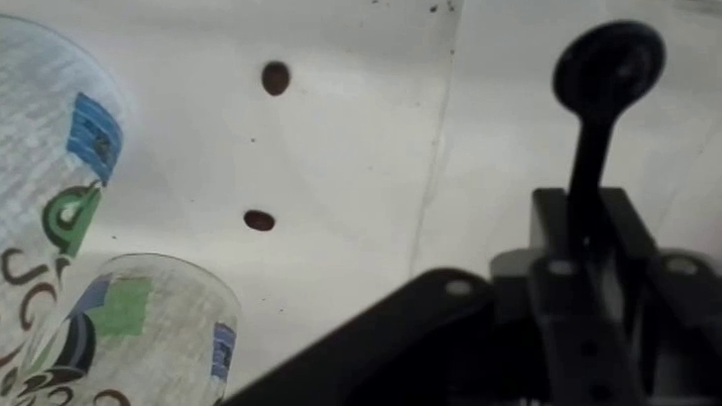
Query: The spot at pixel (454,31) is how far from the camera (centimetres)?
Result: ~20 cm
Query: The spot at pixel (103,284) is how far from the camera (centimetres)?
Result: ~29 cm
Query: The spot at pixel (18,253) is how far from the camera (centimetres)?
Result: ~18 cm
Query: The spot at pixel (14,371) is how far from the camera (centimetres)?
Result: ~18 cm
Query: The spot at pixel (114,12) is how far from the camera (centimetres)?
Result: ~21 cm
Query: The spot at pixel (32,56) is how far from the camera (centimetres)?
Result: ~21 cm
